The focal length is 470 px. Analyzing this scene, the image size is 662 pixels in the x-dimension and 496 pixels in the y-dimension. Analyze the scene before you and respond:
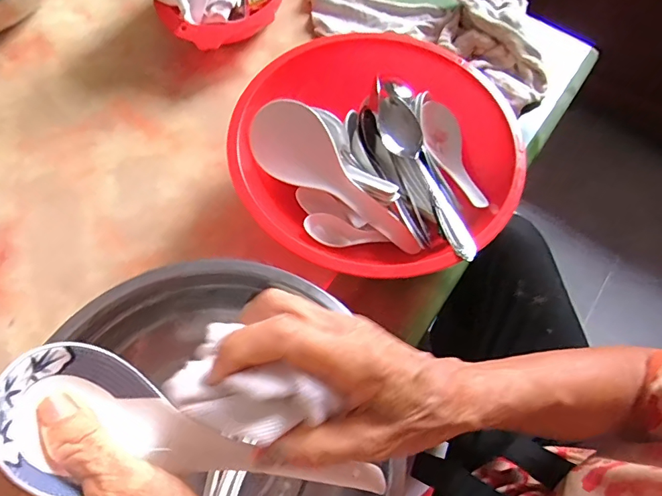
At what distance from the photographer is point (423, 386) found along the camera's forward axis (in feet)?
0.730

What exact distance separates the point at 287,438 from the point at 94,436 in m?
0.079

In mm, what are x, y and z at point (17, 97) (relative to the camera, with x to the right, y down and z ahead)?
(-329, -158, 515)

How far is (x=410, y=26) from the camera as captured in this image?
557 millimetres

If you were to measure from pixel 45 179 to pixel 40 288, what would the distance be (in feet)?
0.377

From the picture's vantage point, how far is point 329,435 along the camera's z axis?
0.208 metres

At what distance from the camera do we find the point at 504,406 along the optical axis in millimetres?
249

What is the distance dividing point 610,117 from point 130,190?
40.37 inches

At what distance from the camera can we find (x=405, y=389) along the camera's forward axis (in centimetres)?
21.5

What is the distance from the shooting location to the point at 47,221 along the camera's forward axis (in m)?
0.451

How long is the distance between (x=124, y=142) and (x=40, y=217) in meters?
0.108

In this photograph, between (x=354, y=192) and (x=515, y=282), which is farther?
(x=515, y=282)

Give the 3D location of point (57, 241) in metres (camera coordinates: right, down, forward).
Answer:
(-0.251, -0.005, 0.443)

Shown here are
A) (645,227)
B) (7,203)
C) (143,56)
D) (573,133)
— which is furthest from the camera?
(645,227)

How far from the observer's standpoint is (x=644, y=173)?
42.81 inches

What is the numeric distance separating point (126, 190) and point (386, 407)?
1.200 ft

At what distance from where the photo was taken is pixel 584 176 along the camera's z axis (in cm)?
117.1

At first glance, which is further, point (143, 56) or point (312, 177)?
point (143, 56)

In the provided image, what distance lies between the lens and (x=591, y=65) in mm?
567

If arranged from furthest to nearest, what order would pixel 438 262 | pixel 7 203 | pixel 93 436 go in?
pixel 7 203 → pixel 438 262 → pixel 93 436

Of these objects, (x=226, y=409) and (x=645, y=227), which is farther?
(x=645, y=227)

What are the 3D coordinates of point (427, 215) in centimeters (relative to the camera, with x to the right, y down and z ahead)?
(8.8, -2.9, 42.3)

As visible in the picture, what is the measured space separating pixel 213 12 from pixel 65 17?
0.587 ft
